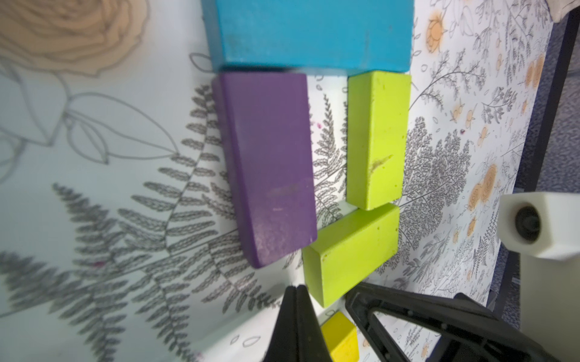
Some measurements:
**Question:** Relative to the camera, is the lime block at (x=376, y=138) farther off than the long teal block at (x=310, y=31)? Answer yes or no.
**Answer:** yes

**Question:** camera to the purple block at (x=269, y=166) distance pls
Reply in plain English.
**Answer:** The depth is 6.6 cm.

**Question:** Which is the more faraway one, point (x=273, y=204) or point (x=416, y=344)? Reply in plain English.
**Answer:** Point (x=416, y=344) is further.

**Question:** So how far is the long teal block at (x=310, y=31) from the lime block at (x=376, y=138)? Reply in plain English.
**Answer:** It comes to 5.1 cm.

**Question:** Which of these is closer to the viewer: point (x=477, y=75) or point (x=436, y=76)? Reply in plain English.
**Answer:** point (x=436, y=76)

